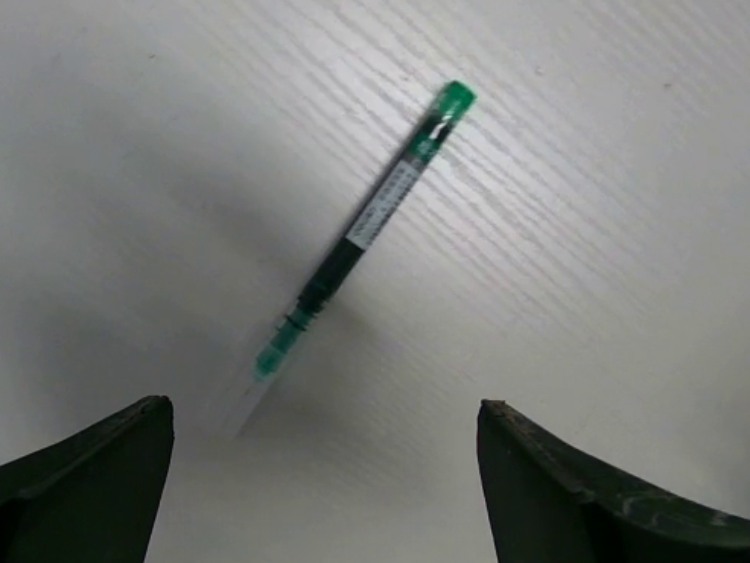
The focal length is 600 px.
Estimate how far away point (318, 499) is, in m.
0.231
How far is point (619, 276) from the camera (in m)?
0.212
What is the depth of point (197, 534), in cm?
23.2
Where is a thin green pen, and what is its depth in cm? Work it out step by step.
Pixel: (454, 99)
Edges: (254, 379), (464, 86)
Apparent span = √((464 − 254)² + (379 − 86)²) = 360 px
Real span ≈ 11.8 cm
Distance = focal length × real span ÷ apparent span = 600 × 11.8 ÷ 360 = 19.7 cm
